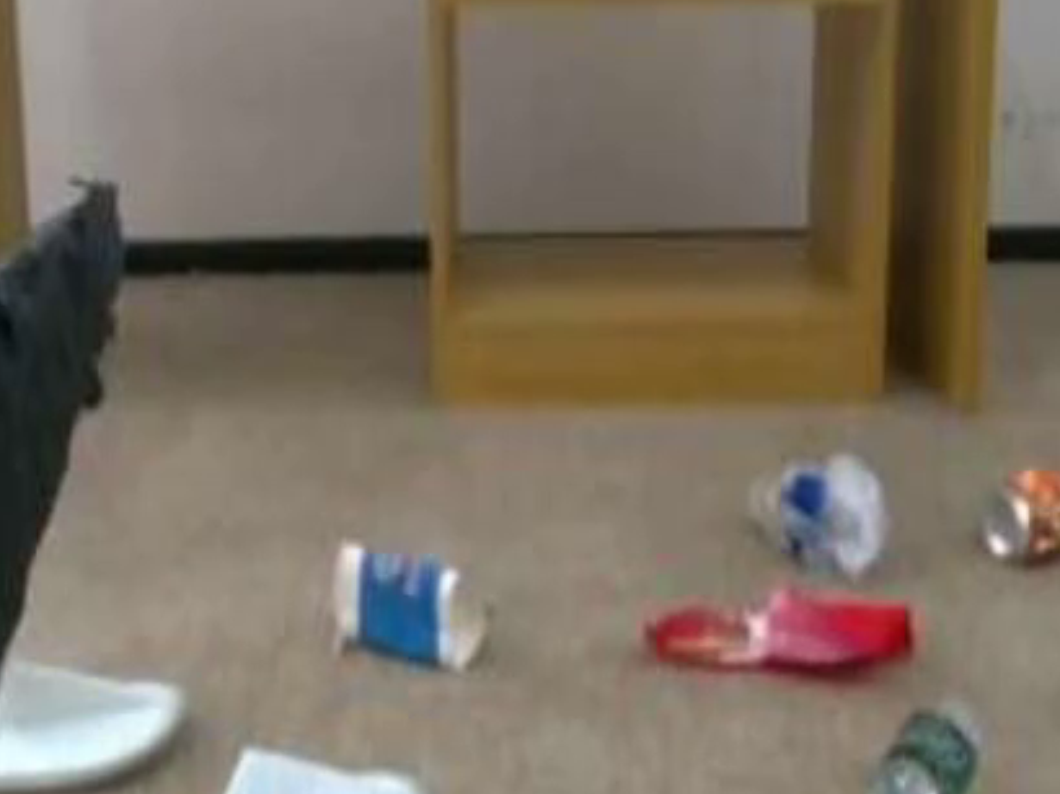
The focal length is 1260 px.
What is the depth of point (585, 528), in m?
1.31
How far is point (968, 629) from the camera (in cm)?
112.9
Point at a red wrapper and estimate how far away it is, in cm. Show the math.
Position in the image: (831, 634)
Edges: (647, 629), (913, 629)
Size in the image = 913 - 647 = 266 px
Real size ≈ 22.6 cm
Depth = focal length · real size / size in the image = 1260 · 22.6 / 266 = 107.1 cm
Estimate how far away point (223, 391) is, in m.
1.67
